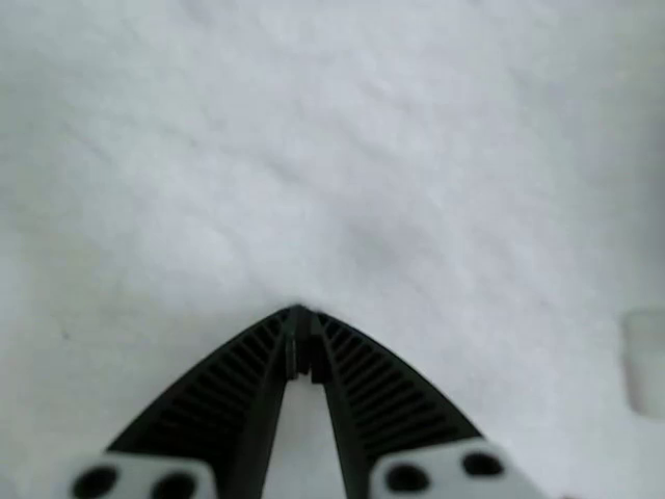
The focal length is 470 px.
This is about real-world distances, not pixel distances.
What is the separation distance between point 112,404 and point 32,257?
5.0 centimetres

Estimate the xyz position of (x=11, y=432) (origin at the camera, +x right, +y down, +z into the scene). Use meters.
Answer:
(-0.099, 0.057, 0.145)

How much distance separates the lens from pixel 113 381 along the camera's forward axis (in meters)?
0.141

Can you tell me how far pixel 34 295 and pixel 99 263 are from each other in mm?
21

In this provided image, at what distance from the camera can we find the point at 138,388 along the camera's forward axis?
0.464 feet

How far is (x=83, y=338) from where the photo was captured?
0.453ft

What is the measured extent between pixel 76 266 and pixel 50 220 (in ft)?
0.047

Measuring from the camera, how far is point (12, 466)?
0.146 meters

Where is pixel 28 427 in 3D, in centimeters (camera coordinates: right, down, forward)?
(-9.4, 5.5, 14.5)

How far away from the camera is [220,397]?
0.096 meters

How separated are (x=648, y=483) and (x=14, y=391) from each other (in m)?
0.194

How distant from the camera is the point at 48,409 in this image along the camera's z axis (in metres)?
0.145

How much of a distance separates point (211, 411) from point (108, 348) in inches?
2.42

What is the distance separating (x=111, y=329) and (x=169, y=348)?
0.69 inches

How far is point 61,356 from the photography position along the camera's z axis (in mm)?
141

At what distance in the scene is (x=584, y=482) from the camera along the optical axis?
0.144 metres

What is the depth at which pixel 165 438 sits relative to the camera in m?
0.089

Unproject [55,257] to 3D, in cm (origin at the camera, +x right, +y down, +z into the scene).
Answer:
(-7.7, 0.2, 13.2)
